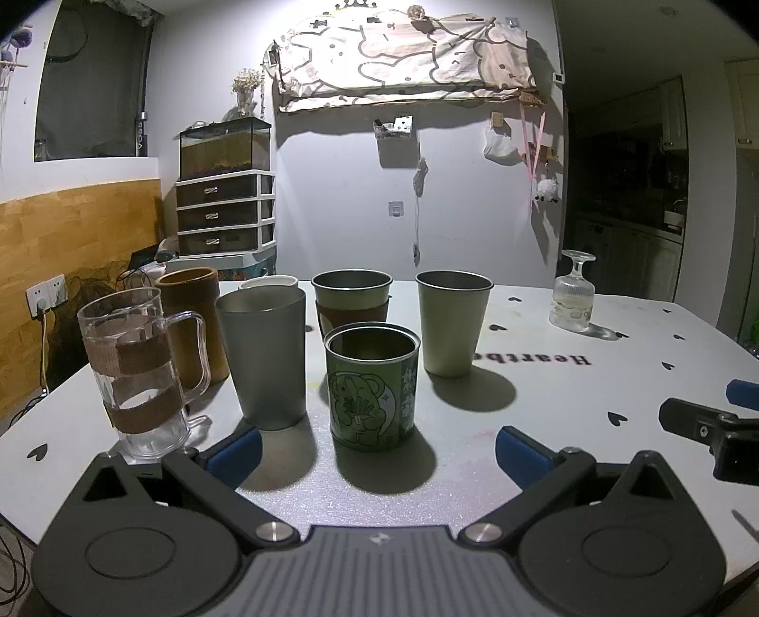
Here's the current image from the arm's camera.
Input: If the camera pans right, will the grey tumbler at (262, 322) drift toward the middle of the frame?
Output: no
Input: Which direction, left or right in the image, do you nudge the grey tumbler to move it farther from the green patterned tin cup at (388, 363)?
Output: left
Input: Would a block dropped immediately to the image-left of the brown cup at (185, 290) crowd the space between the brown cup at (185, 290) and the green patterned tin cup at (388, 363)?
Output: no
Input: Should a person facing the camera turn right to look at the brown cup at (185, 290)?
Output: yes
